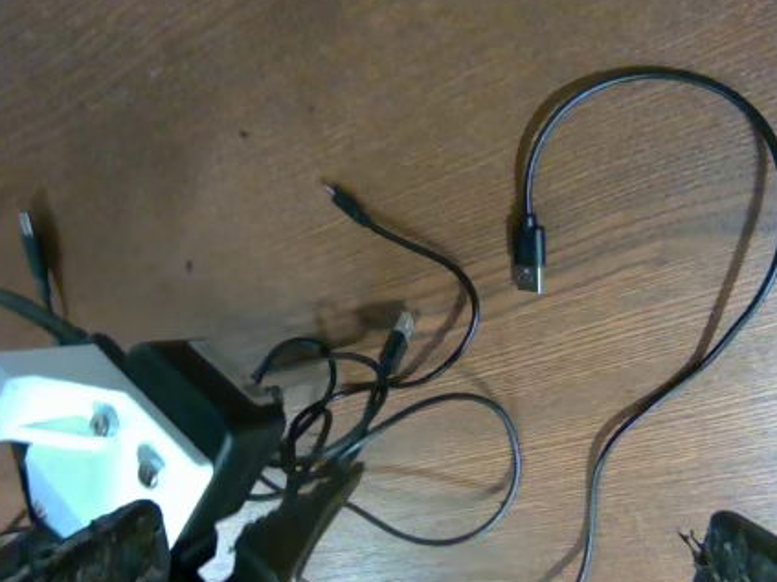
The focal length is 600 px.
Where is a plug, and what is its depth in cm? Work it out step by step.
Pixel: (528, 267)
Endpoints: (529, 215), (529, 291)
Apparent size = 291 - 215 = 76 px
Physical size ~ 3.4 cm
Distance = focal length * physical size / apparent size = 600 * 3.4 / 76 = 26.8 cm
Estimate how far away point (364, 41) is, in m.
0.259
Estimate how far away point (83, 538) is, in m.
0.076
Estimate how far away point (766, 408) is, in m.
0.260
